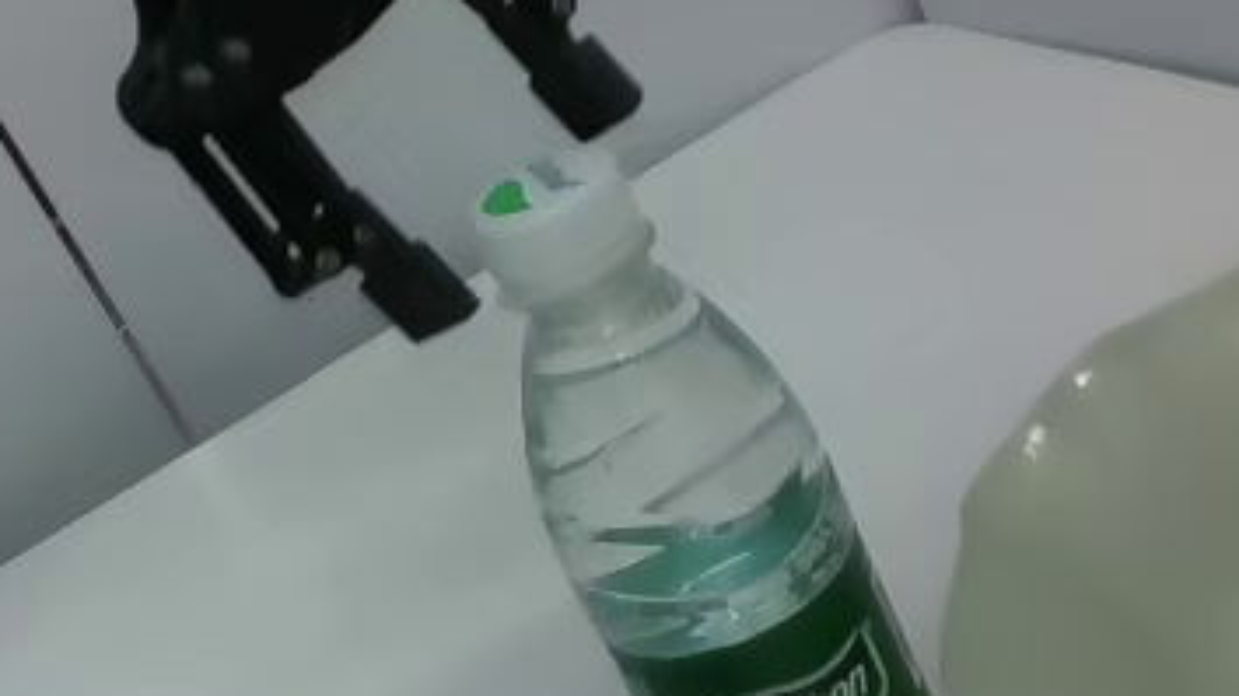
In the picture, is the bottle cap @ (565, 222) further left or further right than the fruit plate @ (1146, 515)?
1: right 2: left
2

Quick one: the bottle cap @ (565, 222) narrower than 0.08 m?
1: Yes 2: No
1

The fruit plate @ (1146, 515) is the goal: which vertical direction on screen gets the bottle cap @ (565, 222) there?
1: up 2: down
2

